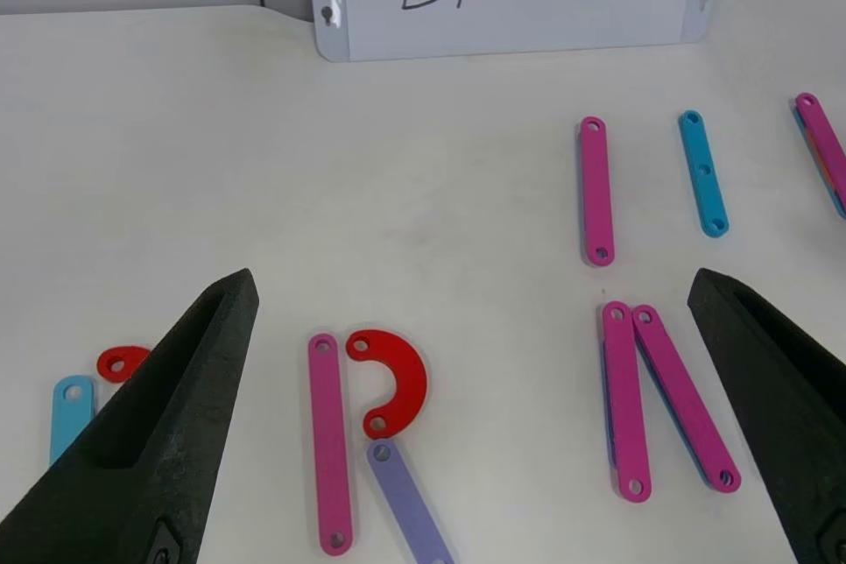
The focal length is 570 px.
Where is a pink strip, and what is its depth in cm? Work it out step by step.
Position in the image: (332, 478)
Edge pixels: (323, 333), (337, 554)
Size in pixels = √((337 - 323)² + (554 - 333)²) = 221 px
Physical size ≈ 12.9 cm
Distance from the camera = focal length × physical size / size in pixels = 570 × 12.9 / 221 = 33.3 cm
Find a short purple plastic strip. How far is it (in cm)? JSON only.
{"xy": [391, 471], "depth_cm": 32.8}
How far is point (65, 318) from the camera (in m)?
0.34
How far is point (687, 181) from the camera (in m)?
0.45
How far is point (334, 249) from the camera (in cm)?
38.7
